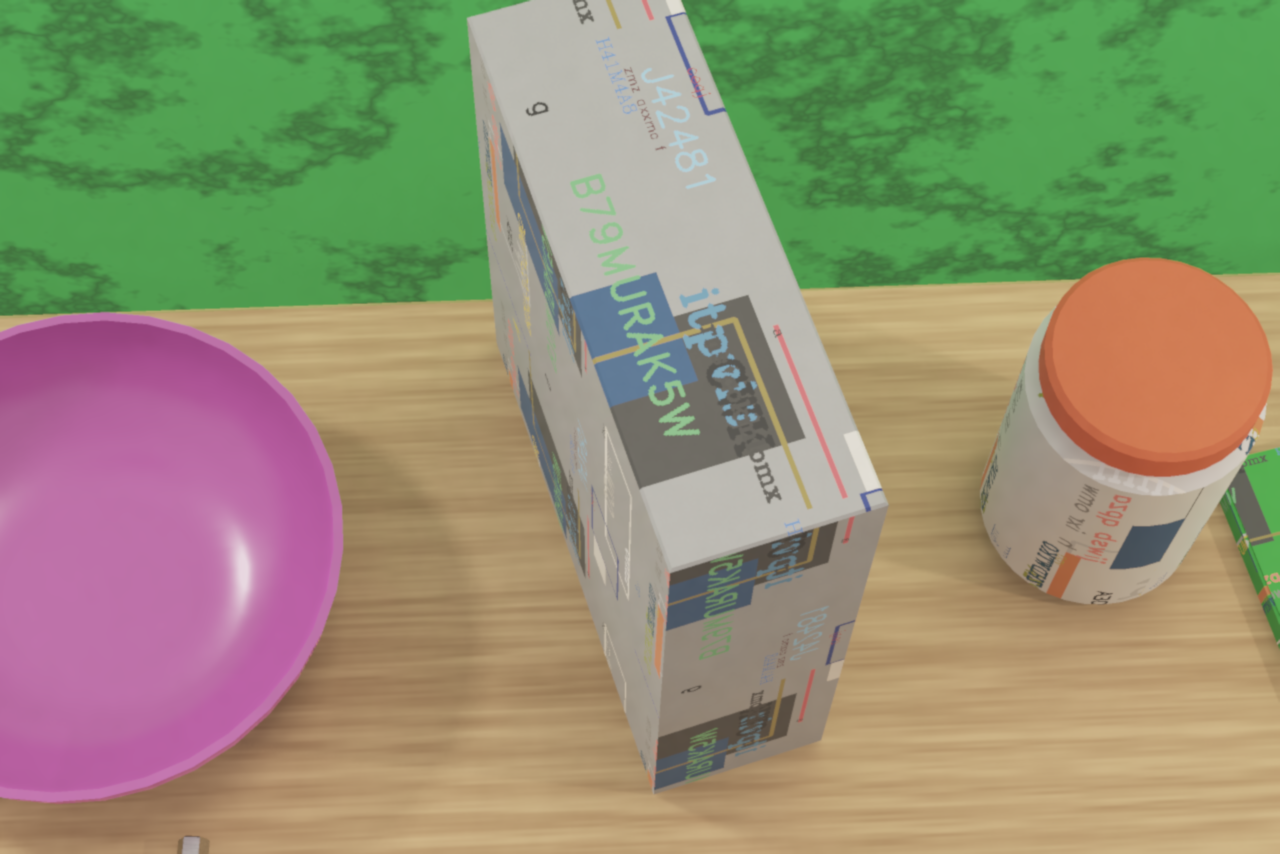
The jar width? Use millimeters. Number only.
71
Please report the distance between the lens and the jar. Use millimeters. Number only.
677
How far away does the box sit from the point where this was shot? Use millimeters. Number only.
592
